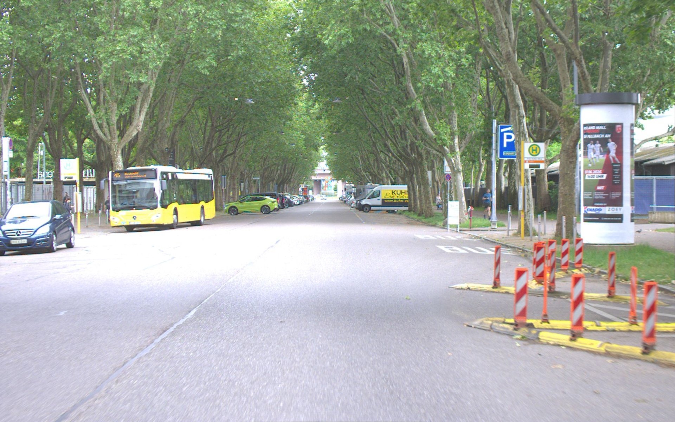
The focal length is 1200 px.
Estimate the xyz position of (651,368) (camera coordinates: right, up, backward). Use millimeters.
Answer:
(2884, -1466, -10981)

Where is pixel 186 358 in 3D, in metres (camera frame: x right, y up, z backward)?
(-1.40, -1.41, -11.28)

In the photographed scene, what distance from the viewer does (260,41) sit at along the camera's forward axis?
64841 millimetres

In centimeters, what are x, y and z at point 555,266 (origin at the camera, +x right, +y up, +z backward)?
(362, -98, -1979)

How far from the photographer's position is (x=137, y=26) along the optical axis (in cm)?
6221

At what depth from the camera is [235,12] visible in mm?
71518

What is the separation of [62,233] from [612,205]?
1604 centimetres

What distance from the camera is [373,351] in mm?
11755

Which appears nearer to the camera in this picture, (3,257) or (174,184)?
(3,257)

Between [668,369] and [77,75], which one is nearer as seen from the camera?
[668,369]

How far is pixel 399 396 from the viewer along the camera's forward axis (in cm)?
924

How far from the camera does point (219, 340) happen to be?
12.6 m

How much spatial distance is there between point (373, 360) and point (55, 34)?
181 ft

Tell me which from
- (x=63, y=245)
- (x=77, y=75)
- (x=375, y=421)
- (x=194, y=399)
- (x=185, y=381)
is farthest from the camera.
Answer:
(x=77, y=75)

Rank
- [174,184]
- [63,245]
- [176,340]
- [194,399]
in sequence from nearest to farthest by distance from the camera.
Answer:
[194,399] → [176,340] → [63,245] → [174,184]

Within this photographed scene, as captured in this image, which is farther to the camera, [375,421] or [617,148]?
[617,148]

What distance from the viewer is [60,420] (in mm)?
8204

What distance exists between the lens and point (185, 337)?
12.9m

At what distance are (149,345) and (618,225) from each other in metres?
20.6

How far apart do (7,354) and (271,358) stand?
263cm

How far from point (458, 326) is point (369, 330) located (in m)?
1.18

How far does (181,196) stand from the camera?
5793 centimetres

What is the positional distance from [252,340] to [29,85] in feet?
212
